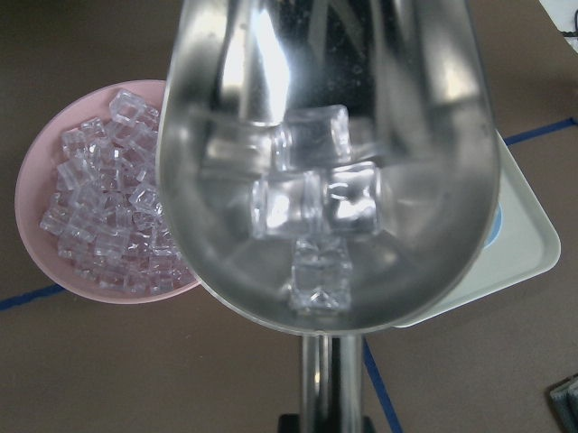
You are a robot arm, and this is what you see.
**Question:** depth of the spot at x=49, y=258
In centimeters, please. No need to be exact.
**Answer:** Roughly 34 cm

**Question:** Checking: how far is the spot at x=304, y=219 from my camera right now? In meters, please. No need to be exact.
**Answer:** Roughly 0.14 m

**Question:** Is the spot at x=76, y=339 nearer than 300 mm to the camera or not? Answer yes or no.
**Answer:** No

